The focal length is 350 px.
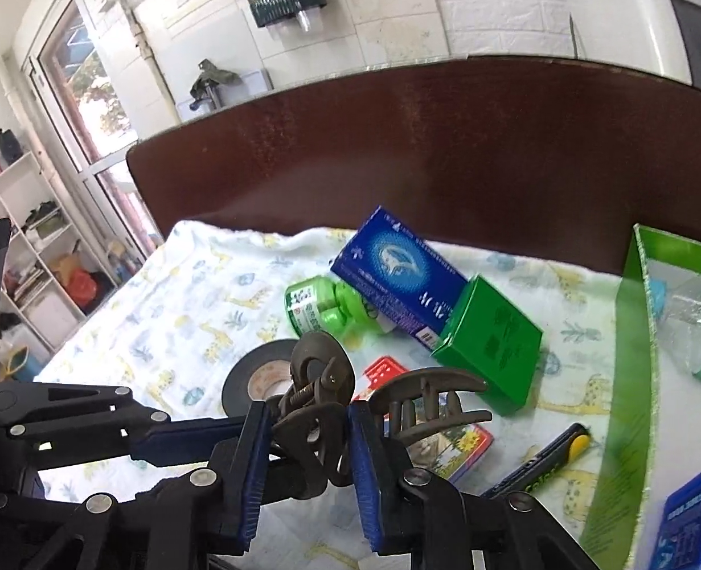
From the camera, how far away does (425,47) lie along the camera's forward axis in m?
0.602

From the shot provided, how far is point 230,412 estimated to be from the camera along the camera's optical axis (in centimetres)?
20.2

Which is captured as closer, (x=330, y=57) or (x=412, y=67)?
(x=412, y=67)

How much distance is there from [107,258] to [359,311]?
2.382 metres

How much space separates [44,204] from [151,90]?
4.218 feet

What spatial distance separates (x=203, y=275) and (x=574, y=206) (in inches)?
14.89

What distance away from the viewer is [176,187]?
1.353ft

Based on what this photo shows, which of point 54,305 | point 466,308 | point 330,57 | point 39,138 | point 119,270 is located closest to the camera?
point 466,308

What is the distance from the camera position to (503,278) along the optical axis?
256 millimetres

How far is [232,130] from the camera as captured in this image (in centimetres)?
30.8

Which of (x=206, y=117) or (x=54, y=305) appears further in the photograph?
(x=54, y=305)

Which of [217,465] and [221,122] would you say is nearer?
[217,465]

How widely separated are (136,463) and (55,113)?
7.184 feet

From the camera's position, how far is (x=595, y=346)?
194 mm

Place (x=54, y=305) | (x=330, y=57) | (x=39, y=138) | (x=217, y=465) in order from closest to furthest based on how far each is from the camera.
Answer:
(x=217, y=465), (x=330, y=57), (x=39, y=138), (x=54, y=305)

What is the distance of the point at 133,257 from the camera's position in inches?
80.13

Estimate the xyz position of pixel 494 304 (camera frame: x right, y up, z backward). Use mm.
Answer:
(84, -10, -191)

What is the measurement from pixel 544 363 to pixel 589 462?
0.072 metres

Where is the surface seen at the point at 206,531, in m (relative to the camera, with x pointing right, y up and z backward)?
(-0.029, -0.051, -0.055)

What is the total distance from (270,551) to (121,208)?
91.59 inches

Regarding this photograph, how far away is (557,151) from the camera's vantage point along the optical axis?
18.7 centimetres

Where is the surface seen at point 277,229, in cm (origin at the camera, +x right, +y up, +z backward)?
(-7.8, 6.1, -36.9)

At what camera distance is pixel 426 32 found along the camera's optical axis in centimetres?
57.5
